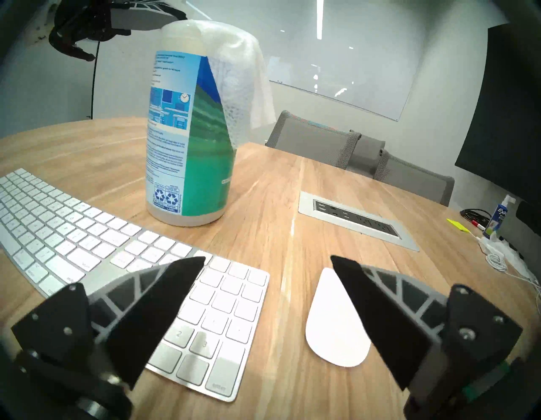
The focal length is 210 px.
The distance between the camera and the white keyboard at (87, 234) comes out to 7 in.
Looking through the camera, the white wipe at (233, 73) is about 7 in away.
The blue-green-labelled canister at (187, 146) sits 8 in from the camera.
Along the camera's viewing axis, the white mouse at (331, 323) is 6 in out.
The camera is separated from the point at (463, 202) by 41 in.
